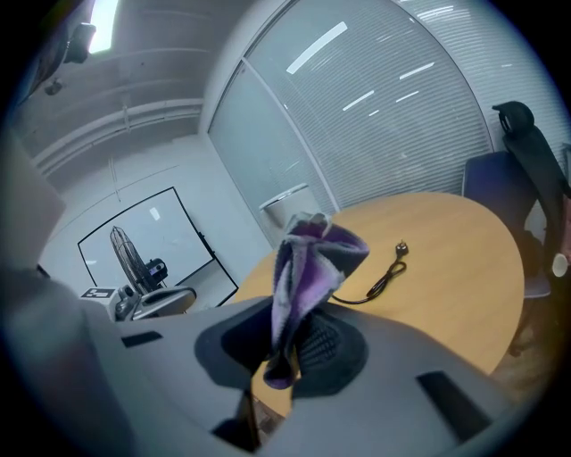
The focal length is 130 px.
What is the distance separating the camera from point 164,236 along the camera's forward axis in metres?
1.071

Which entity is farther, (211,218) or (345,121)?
(211,218)

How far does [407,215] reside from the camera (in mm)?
410

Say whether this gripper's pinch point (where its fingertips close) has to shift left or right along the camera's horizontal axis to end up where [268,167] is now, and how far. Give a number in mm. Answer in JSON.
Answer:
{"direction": "left", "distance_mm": 166}

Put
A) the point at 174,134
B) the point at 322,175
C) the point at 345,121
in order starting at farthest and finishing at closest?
1. the point at 174,134
2. the point at 322,175
3. the point at 345,121

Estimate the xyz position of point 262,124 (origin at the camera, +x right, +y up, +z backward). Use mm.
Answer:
(-207, 895, -1005)

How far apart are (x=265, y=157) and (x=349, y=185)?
2.597 feet

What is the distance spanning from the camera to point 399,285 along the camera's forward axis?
0.709 feet

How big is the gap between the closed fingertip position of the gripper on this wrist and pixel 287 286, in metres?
0.042

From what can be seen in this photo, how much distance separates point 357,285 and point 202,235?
1.463m

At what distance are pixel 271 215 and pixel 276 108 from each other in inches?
42.65

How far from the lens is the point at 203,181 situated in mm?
1559

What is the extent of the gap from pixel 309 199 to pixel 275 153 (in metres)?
1.000

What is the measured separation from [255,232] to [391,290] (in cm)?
167.7

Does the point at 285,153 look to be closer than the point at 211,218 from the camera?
Yes

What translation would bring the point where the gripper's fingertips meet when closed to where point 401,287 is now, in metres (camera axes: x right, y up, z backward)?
(0.238, -0.069, -0.100)

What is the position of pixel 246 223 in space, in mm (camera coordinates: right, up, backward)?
(-524, 42, -1736)

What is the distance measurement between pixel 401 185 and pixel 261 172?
1.168m

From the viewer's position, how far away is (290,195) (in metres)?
0.270

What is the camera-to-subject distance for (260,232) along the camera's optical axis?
5.906 ft

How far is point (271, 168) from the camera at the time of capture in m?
1.188

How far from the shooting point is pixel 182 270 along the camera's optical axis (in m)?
1.134

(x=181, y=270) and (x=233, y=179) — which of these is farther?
(x=233, y=179)

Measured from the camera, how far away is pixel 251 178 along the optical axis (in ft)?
4.692

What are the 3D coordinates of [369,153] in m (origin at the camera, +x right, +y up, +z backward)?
(0.500, 0.442, -0.674)

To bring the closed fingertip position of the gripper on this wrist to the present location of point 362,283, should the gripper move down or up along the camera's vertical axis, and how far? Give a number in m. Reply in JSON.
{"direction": "down", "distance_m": 0.081}

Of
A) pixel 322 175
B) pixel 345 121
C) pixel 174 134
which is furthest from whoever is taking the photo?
pixel 174 134
